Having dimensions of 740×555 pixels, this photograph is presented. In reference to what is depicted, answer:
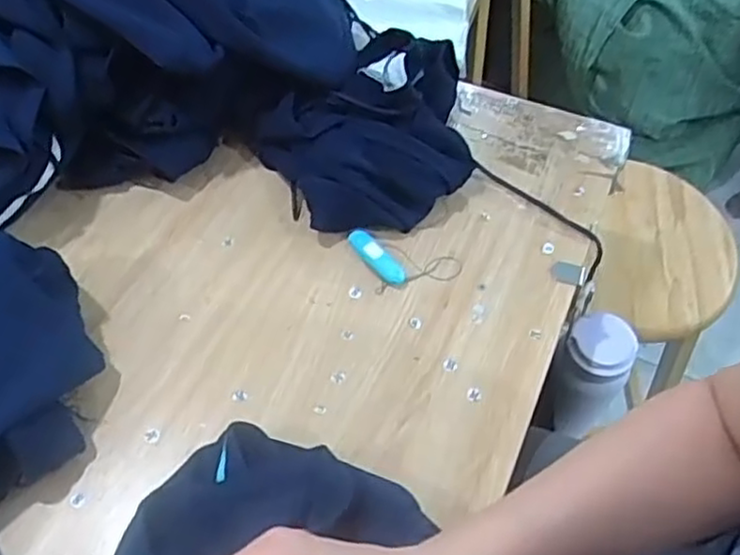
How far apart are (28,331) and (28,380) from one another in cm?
3.5

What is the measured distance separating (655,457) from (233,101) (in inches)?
19.53

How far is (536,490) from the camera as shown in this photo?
35.2cm

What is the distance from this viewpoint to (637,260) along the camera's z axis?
2.786 ft

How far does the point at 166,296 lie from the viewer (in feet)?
2.01

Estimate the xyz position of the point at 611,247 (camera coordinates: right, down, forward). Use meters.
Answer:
(0.295, -0.037, 0.853)

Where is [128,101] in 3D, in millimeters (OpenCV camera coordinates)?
(-218, -160, 631)

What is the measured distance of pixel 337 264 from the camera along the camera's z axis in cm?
62.6

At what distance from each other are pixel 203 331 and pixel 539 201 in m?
0.33

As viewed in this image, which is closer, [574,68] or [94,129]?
[94,129]

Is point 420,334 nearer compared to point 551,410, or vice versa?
point 420,334

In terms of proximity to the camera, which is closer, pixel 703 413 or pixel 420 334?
pixel 703 413

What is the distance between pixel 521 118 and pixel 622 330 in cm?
24.2

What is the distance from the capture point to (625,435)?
366mm

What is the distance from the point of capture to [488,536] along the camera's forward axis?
12.94 inches

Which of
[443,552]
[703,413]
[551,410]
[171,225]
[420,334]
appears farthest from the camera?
[551,410]

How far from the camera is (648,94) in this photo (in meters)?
1.46

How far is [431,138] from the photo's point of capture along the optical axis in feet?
2.10

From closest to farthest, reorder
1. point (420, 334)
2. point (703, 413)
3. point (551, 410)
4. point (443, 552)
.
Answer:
point (443, 552), point (703, 413), point (420, 334), point (551, 410)

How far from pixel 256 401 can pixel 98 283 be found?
0.612 ft

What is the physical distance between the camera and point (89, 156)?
0.66 metres

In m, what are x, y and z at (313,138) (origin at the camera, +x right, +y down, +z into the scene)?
(-0.052, -0.130, 0.646)

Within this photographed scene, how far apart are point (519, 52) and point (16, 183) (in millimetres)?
1098
